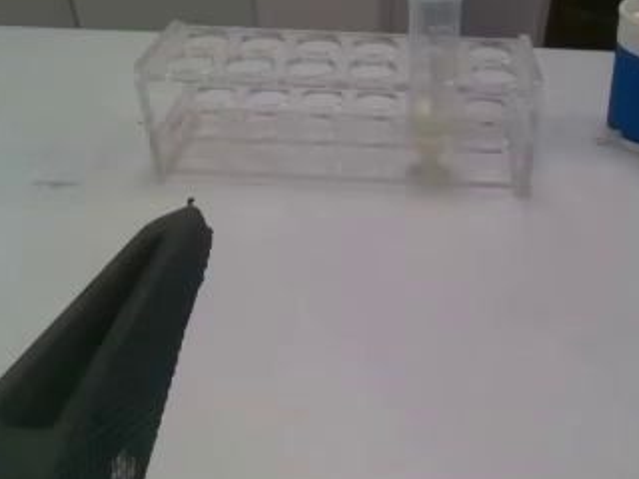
Of the two, the surface at 400,158 and the surface at 110,320, which is closest to the camera?

The surface at 110,320.

Of the two, the white tube seen at 436,68 and the surface at 430,384, which is closest to the camera?

The surface at 430,384.

Of the two, the surface at 324,198 and the surface at 352,468, which is closest to the camera?

The surface at 352,468.

Of the two, the surface at 188,36 and the surface at 422,104, which is closest to the camera?

The surface at 422,104.

How far from the white tube seen at 436,68 is the surface at 430,384? (Unit: millimetres)

About 189 millimetres.

